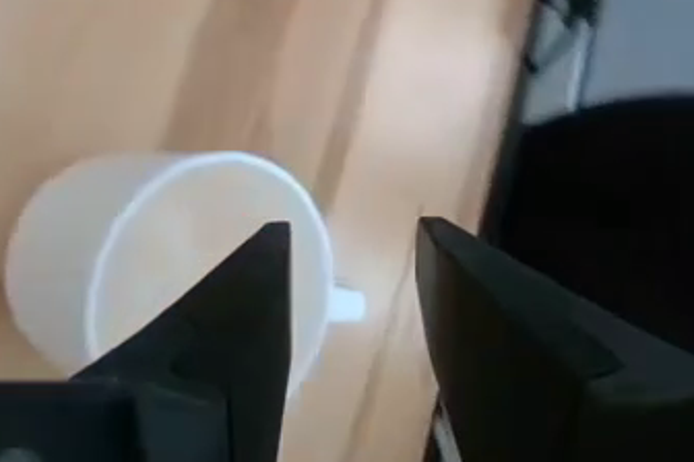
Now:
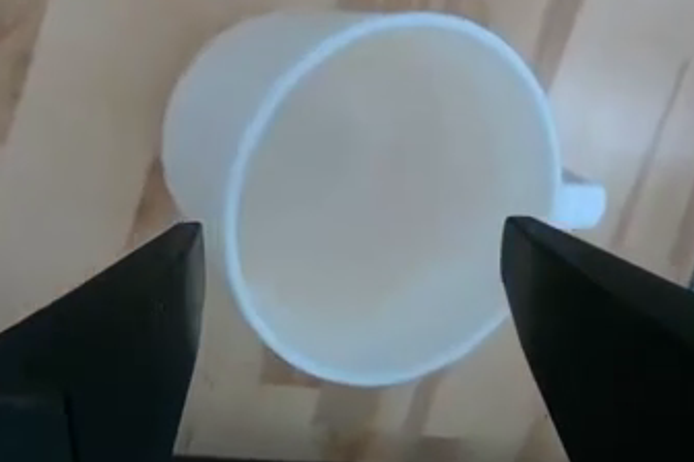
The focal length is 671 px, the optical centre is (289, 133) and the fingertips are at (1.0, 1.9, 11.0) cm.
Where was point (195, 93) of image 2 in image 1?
[41, 218]
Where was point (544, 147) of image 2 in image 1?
[321, 257]
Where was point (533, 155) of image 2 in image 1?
[313, 266]
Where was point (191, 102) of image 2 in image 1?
[37, 225]
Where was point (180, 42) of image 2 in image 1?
[24, 177]
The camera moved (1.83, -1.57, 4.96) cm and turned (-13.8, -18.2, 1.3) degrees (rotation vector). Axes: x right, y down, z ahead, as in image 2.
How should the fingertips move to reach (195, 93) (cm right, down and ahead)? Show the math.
Match in image 1: (41, 218)
Lens distortion: small
Without the rotation = (41, 218) rotated by (13.8, 18.2, -1.3) degrees = (266, 57)
Shift in x = 266 - 195 = 71 px
Pixels from centre = 266 - 289 = -23 px
Depth = (focal length · move right - pixels from centre · move ahead) / shift = (671 · 1.83 - (-23) · 4.96) / 71 = (1227.93 - (-114.08)) / 71 = 1342.01 / 71 = 18.9 cm
Right of the camera = (x - centre x) · depth / focal length = (195 - 289) · 18.9 / 671 = -2.6 cm
Down from the camera = (y - centre y) · depth / focal length = (93 - 133) · 18.9 / 671 = -1.1 cm
From the fingertips = (right, down, depth) - fingertips = (-2.6, -1.1, 18.9) - (1.0, 1.9, 11.0) = (-3.6, -3.0, 7.9) cm
Between the fingers? no
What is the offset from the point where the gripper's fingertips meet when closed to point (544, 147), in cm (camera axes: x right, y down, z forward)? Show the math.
Match in image 1: (321, 257)
Lens distortion: small
Without the rotation = (321, 257) rotated by (13.8, 18.2, -1.3) degrees = (546, 92)
Shift in y = 92 - 147 = -55 px
Pixels from centre = 92 - 133 = -41 px
Depth = (focal length · move down - pixels from centre · move ahead) / shift = (671 · (-1.57) - (-41) · 4.96) / (-55) = (-1053.47 - (-203.36)) / (-55) = -850.11 / (-55) = 15.5 cm
Right of the camera = (x - centre x) · depth / focal length = (544 - 289) · 15.5 / 671 = 5.9 cm
Down from the camera = (y - centre y) · depth / focal length = (147 - 133) · 15.5 / 671 = 0.3 cm
From the fingertips = (right, down, depth) - fingertips = (5.9, 0.3, 15.5) - (1.0, 1.9, 11.0) = (4.9, -1.6, 4.5) cm
Between the fingers? no
